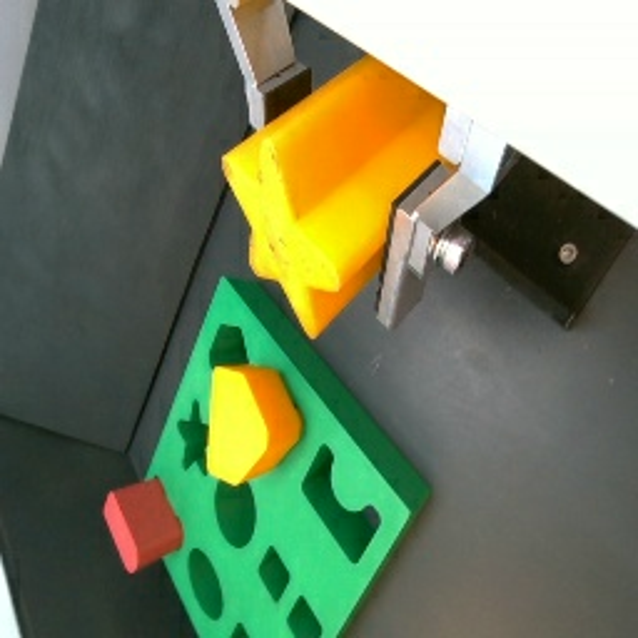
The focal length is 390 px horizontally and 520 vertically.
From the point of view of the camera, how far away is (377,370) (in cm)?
33.5

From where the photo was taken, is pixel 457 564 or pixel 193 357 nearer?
pixel 457 564

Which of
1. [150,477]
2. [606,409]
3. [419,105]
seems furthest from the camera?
[150,477]

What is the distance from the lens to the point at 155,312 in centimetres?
47.4

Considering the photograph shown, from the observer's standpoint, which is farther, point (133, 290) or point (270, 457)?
point (133, 290)

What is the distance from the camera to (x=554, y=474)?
0.261 metres

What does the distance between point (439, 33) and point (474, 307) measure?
246 mm

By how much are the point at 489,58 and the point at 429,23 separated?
0.013 m

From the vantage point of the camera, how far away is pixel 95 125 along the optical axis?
1.305 ft

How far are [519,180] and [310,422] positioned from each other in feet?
0.668

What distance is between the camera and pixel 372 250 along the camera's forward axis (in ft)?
0.410

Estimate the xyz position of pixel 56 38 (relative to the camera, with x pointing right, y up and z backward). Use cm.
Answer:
(-24.4, 20.3, -37.0)

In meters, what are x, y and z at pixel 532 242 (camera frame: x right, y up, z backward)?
(0.152, 0.041, -0.266)

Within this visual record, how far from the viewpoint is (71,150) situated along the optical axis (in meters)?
0.402

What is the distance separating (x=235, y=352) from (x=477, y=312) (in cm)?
23.5

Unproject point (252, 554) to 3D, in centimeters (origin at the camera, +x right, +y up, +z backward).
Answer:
(-5.2, -15.4, -34.2)

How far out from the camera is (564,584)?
0.256 metres

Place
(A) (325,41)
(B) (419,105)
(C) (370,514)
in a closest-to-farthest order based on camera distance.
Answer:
(B) (419,105) → (C) (370,514) → (A) (325,41)

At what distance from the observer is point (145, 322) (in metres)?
0.476

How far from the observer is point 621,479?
0.241 meters

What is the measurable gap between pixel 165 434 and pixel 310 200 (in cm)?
34.7

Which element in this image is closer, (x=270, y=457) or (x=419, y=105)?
(x=419, y=105)

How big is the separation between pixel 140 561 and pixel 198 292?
8.73 inches
